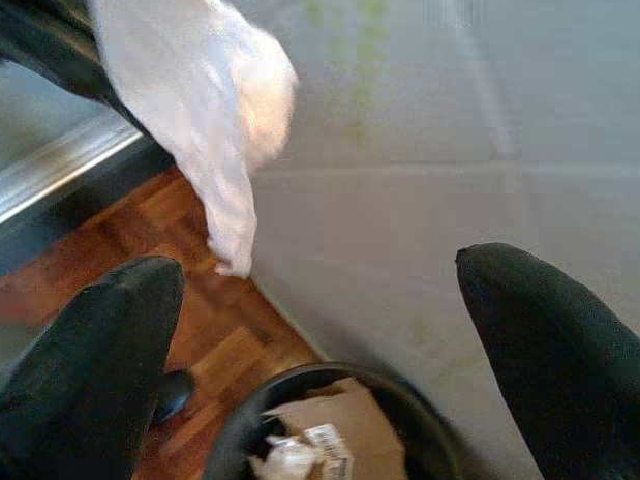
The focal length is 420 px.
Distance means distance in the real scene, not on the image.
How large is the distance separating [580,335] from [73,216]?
1050 mm

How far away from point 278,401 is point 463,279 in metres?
0.414

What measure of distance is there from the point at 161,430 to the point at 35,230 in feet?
1.674

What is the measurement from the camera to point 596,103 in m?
0.136

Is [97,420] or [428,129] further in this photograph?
[428,129]

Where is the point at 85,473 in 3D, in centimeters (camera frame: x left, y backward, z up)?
(3.5, -6.2, -3.4)

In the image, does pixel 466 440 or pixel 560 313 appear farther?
pixel 466 440

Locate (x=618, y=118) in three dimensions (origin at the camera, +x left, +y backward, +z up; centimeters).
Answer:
(-9.7, -13.4, 3.9)

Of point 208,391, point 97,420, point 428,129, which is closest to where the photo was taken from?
point 97,420

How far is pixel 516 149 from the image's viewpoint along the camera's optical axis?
169 mm

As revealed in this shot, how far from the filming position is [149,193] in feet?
3.146

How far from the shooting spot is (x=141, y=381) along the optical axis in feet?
0.259

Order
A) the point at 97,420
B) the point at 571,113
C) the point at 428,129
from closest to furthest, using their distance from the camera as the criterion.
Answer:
1. the point at 97,420
2. the point at 571,113
3. the point at 428,129

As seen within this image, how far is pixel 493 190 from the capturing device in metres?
0.191

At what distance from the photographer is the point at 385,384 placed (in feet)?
1.412

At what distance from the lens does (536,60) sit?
0.465ft

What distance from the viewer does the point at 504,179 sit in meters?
0.183

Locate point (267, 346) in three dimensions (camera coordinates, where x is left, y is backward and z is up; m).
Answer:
(0.099, -0.787, -0.199)

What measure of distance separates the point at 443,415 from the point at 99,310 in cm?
39.5

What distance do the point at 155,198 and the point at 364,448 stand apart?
0.728 metres

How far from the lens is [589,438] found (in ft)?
0.206

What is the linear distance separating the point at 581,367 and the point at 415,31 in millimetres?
148

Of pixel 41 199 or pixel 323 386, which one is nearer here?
pixel 323 386
